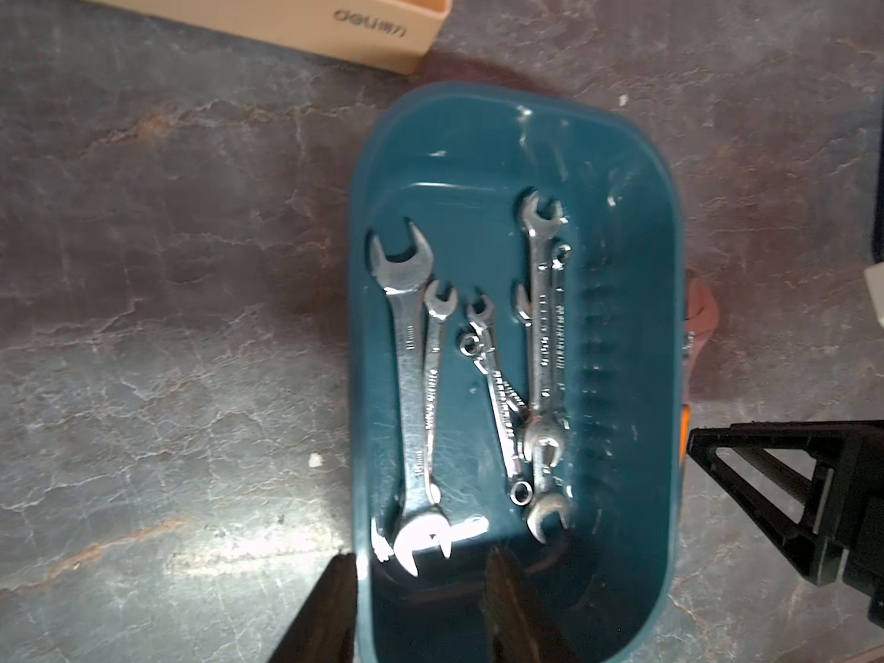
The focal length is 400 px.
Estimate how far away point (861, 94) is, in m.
0.352
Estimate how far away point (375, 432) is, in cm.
20.9
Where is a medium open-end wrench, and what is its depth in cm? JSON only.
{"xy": [424, 524], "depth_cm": 21.2}
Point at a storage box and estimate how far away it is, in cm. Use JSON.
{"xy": [381, 32], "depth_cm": 17.7}
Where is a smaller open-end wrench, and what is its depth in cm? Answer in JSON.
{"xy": [439, 309], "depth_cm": 21.7}
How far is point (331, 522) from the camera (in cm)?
20.9
